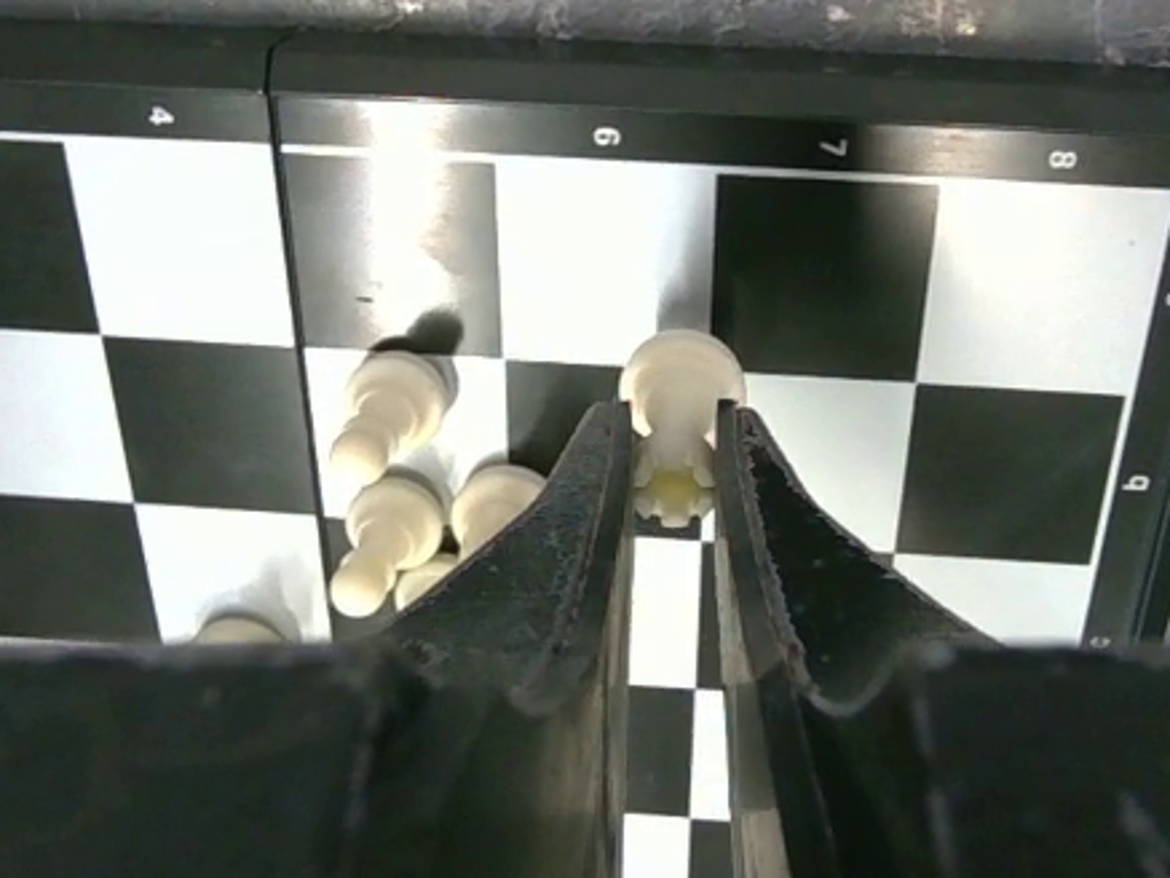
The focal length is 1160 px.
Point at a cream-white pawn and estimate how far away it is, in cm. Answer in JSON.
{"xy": [392, 509], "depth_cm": 18.3}
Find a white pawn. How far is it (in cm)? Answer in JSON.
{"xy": [684, 370], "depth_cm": 16.1}
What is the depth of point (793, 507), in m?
0.106
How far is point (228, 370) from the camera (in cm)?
18.2
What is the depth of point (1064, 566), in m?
0.186
